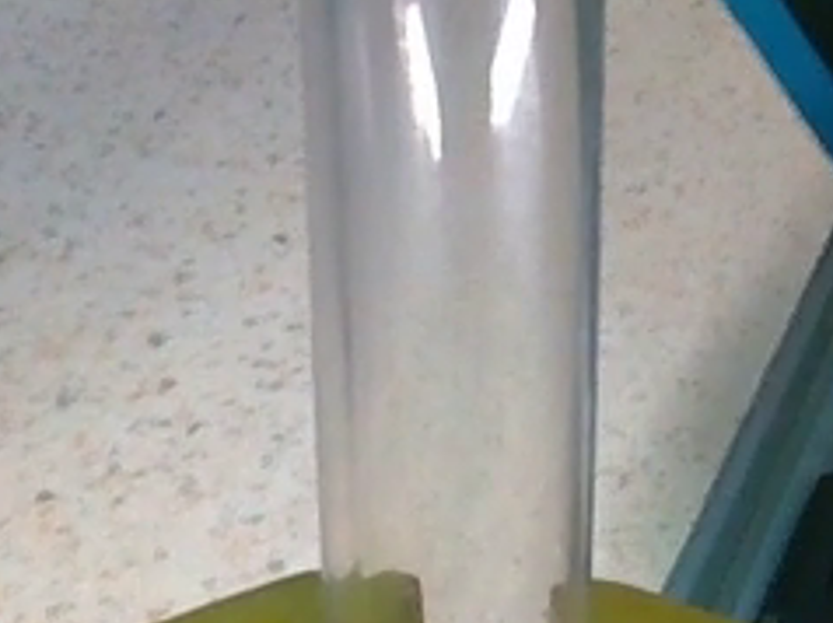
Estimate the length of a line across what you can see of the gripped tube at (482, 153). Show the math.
Physical span ≈ 1.4 cm
Edge pixels: (309, 160), (596, 150)
Span in the image = sqrt((596 - 309)^2 + (160 - 150)^2) = 287 px
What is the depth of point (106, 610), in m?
0.27
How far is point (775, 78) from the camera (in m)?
0.61
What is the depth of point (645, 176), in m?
0.48
